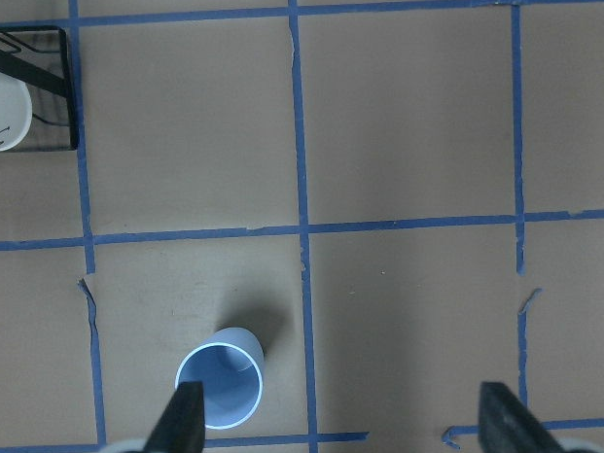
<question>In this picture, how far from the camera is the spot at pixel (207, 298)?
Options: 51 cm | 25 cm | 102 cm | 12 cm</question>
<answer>51 cm</answer>
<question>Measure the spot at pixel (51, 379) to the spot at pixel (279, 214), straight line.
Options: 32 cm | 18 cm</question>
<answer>32 cm</answer>
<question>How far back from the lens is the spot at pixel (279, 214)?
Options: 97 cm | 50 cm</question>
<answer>50 cm</answer>
